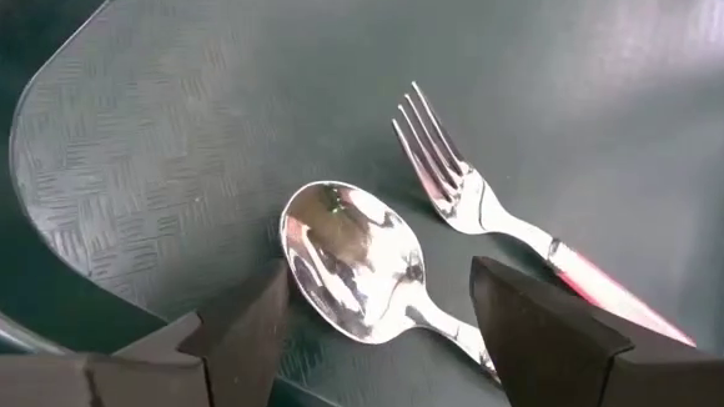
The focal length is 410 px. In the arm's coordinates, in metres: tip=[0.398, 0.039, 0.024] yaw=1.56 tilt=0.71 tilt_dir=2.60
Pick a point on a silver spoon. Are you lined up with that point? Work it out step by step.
Silver spoon: at (350, 257)
Spot straight below the gripper: (356, 279)
Gap right in the image ~ -0.002 m
Gap up in the image ~ 0.006 m
Image right, in the arm's axes = (cos(yaw), sin(yaw)) = (cos(1.56), sin(1.56)) = (0.011, 1.000)
Image up, in the arm's axes = (-sin(yaw), cos(yaw)) = (-1.000, 0.011)
Move = gap right * image right + gap up * image up = -0.002 * (0.011, 1.000) + 0.006 * (-1.000, 0.011) = (-0.006, -0.002) m
Target = tip + move = (0.398, 0.039) + (-0.006, -0.002) = (0.392, 0.037) m
Distance to move = sqrt((-0.006)**2 + (-0.002)**2) = 0.006 m
Lined up (within 0.02 m)? 0.006 < 0.02, so yes
